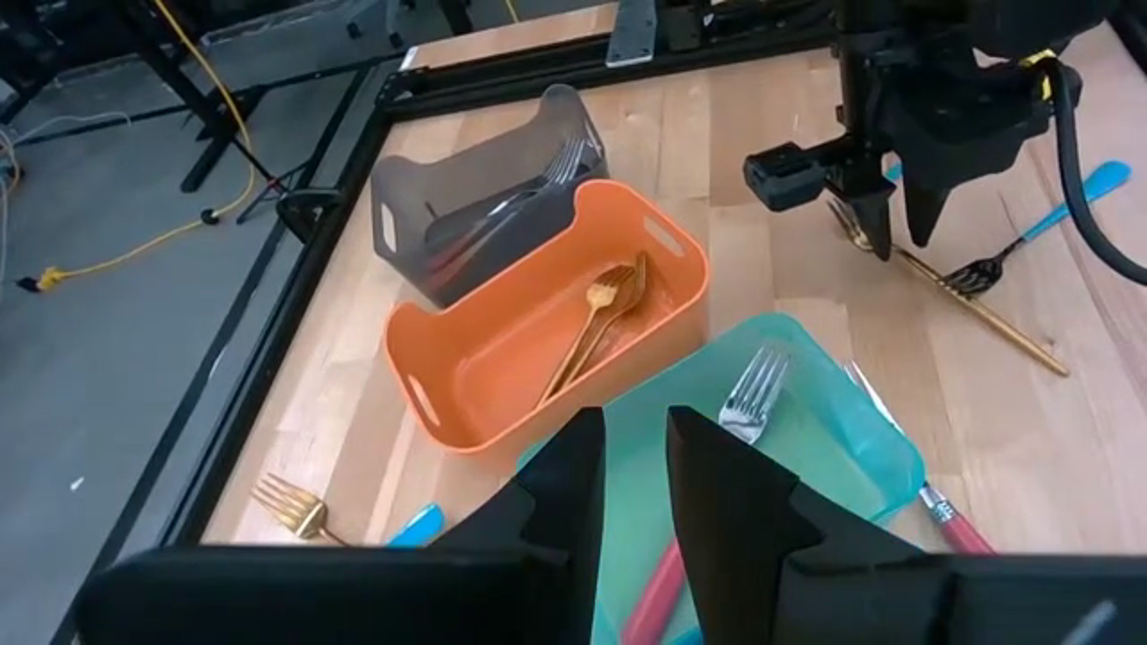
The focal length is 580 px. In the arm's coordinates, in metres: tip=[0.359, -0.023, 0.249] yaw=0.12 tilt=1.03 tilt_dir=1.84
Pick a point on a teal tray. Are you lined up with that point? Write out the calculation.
Teal tray: at (814, 387)
Where the gripper would land if lowered straight down: below the picture
Error right in the picture ≈ 0.076 m
Error up in the picture ≈ 0.132 m
Picture right, in the arm's axes = (cos(yaw), sin(yaw)) = (cos(0.12), sin(0.12)) = (0.993, 0.120)
Picture up, in the arm's axes = (-sin(yaw), cos(yaw)) = (-0.120, 0.993)
Move = error right × picture right + error up × picture up = 0.076 × (0.993, 0.120) + 0.132 × (-0.120, 0.993) = (0.060, 0.140) m
New position = tip + move = (0.359, -0.023) + (0.060, 0.140) = (0.419, 0.117) m
Distance to move = √(0.060² + 0.140²) = 0.152 m
Lined up (within 0.02 m)? 0.152 ≥ 0.02, so no
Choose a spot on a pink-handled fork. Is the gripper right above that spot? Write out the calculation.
Pink-handled fork: at (748, 389)
Where the gripper would land if lowered straight down: below the picture
Error right in the picture ≈ 0.039 m
Error up in the picture ≈ 0.141 m
Picture right, in the arm's axes = (cos(yaw), sin(yaw)) = (cos(0.12), sin(0.12)) = (0.993, 0.120)
Picture up, in the arm's axes = (-sin(yaw), cos(yaw)) = (-0.120, 0.993)
Move = error right × picture right + error up × picture up = 0.039 × (0.993, 0.120) + 0.141 × (-0.120, 0.993) = (0.022, 0.145) m
New position = tip + move = (0.359, -0.023) + (0.022, 0.145) = (0.381, 0.122) m
Distance to move = √(0.022² + 0.145²) = 0.147 m
Lined up (within 0.02 m)? 0.147 ≥ 0.02, so no
